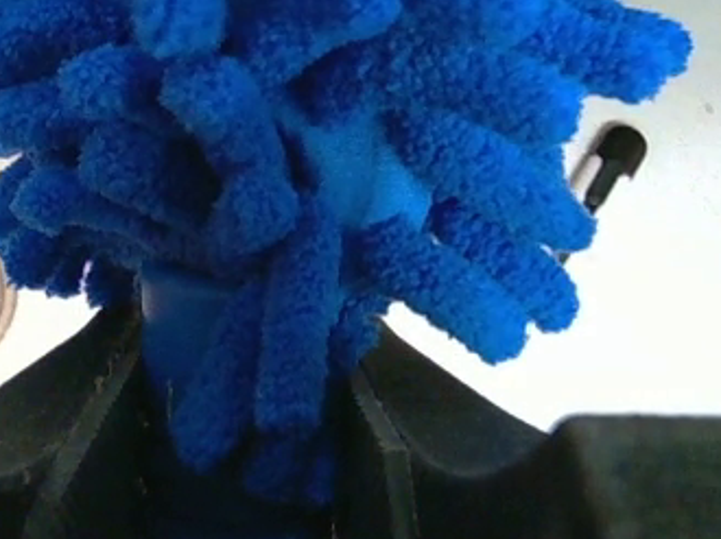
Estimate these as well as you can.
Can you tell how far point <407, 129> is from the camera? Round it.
4 inches.
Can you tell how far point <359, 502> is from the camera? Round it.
4 inches.
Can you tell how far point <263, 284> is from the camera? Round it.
4 inches.
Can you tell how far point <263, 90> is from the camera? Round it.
3 inches.
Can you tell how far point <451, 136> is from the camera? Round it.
4 inches.
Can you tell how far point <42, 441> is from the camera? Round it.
3 inches.
